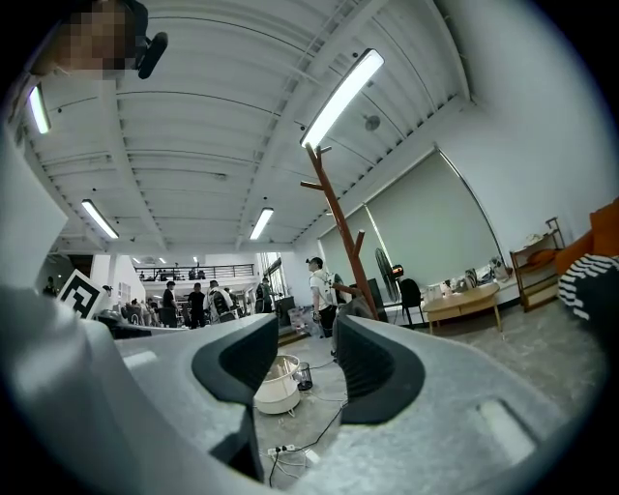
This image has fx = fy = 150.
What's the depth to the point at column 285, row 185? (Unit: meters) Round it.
2.38
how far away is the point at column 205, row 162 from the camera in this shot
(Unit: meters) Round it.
1.54
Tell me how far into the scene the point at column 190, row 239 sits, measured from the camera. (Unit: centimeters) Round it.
305
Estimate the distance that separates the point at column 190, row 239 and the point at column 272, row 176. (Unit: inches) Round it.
106
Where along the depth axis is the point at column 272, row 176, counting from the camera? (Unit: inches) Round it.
84
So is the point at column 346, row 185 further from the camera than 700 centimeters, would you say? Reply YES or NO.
NO
